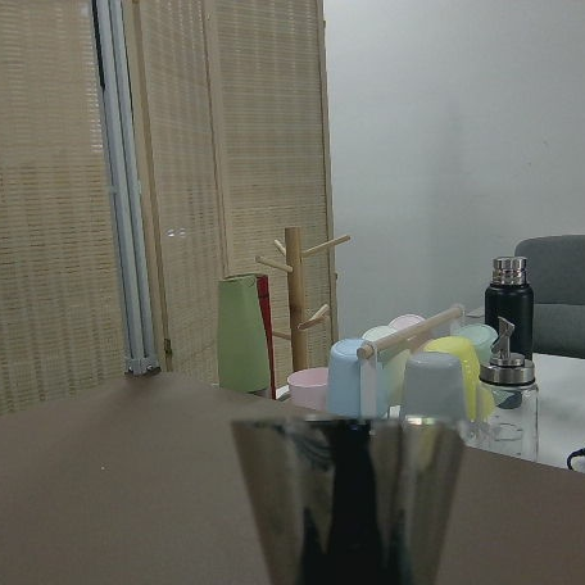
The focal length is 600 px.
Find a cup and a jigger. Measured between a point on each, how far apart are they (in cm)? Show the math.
Cup: at (308, 384), depth ≈ 78.5 cm
Jigger: at (350, 494), depth ≈ 16.0 cm
Gap in the image plane ≈ 4.7 cm
Depth gap = 78.5 - 16.0 = 62.5 cm
Distance = sqrt(gap in the image plane^2 + depth gap^2) = sqrt(4.7^2 + 62.5^2) = 62.7 cm
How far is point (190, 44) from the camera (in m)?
1.522
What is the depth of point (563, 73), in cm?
214.8
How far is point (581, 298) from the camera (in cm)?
210.2
